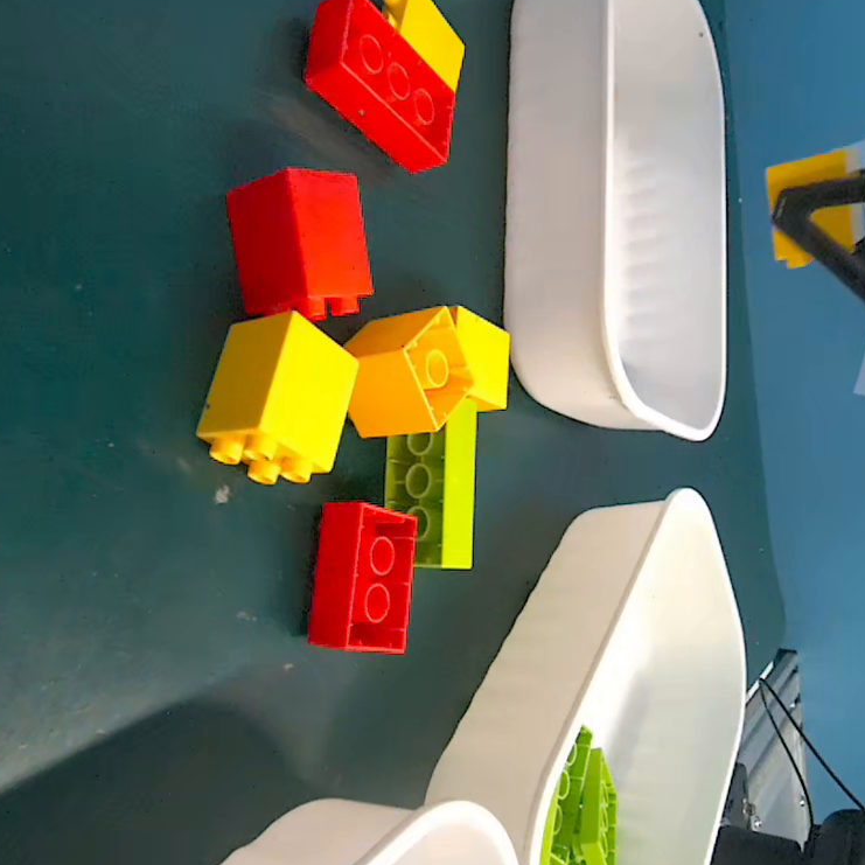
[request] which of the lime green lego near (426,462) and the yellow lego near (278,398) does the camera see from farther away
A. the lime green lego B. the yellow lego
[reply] A
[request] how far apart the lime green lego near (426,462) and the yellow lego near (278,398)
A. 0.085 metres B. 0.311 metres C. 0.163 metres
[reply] A
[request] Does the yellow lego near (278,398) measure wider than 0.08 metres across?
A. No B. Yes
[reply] A
